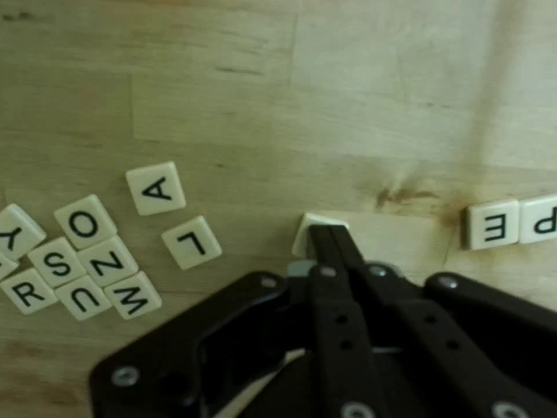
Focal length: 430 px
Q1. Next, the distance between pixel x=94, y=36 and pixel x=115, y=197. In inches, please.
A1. 2.3

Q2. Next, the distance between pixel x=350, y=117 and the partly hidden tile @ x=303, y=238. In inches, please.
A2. 2.0

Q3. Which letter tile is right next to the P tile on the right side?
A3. The E tile is right next to the P tile.

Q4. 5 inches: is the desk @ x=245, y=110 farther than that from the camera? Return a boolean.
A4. True

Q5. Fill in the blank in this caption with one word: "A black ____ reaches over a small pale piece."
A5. Gripper

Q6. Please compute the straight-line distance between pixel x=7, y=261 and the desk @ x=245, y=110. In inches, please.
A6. 4.5

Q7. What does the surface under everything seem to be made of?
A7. The surface seems to be made of light-coloured wood.

